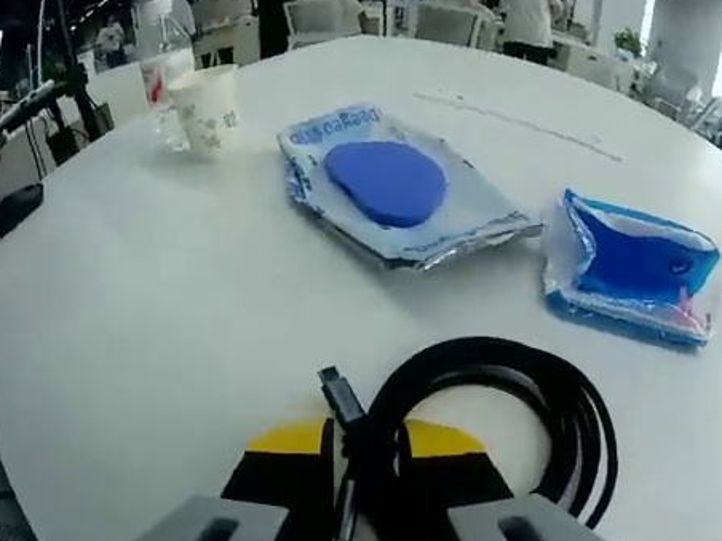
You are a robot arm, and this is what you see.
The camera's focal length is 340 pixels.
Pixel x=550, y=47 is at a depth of 179.3 cm.
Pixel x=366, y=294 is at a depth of 17.7 cm.
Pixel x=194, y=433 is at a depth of 12.4 cm.
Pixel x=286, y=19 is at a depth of 243.5 cm.
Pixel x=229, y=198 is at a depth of 24.6 cm.
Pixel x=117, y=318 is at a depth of 16.8 cm.
